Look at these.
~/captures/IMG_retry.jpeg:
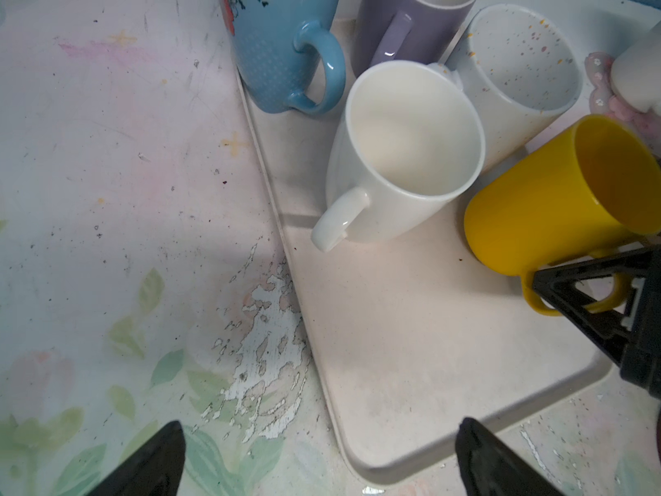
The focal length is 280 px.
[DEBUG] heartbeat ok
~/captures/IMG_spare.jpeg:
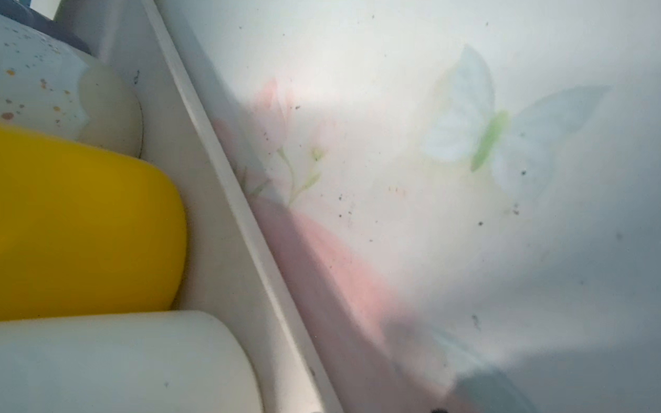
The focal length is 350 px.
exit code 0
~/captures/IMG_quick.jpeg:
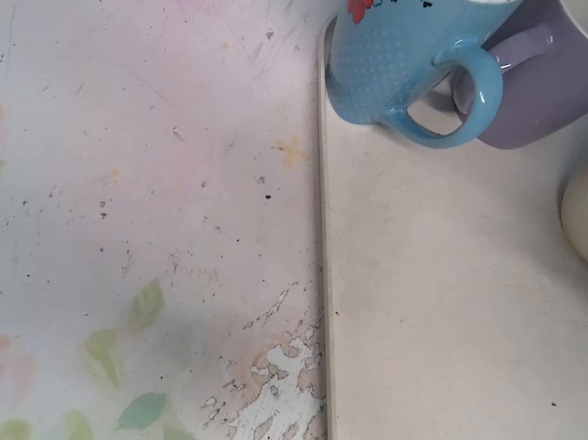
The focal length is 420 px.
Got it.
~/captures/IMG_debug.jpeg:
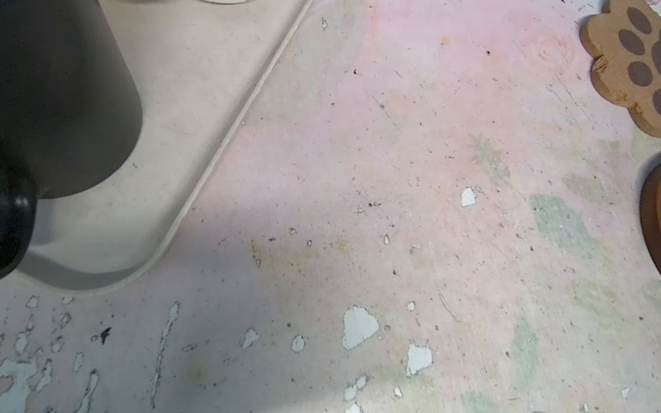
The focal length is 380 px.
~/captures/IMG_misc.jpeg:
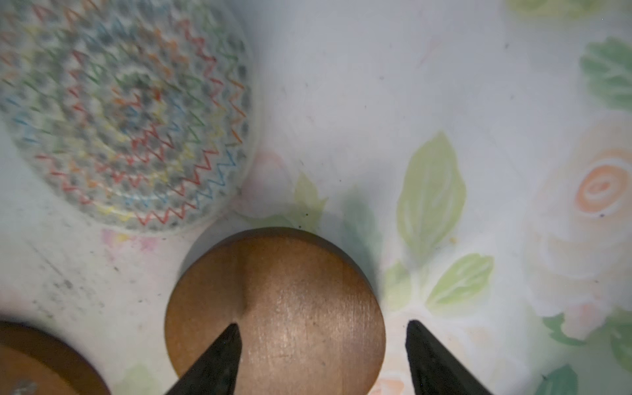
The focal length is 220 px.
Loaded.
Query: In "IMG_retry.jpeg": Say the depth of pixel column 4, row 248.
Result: 187 millimetres, roughly.
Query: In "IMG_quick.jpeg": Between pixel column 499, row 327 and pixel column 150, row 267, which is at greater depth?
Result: Pixel column 499, row 327 is the more distant one.
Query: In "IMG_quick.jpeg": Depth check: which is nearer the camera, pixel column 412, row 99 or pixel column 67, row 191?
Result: Looks like pixel column 67, row 191.
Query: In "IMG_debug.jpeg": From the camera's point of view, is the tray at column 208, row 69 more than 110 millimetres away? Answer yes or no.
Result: yes
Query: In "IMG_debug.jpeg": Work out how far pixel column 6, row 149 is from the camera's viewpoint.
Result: 132 millimetres.
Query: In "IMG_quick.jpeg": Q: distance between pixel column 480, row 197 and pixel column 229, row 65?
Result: ~192 millimetres
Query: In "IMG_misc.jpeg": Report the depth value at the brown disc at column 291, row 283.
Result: It's about 100 millimetres away.
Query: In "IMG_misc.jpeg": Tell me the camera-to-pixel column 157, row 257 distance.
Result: About 112 millimetres.
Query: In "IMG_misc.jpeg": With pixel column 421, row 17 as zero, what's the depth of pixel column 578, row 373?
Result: Something like 37 millimetres.
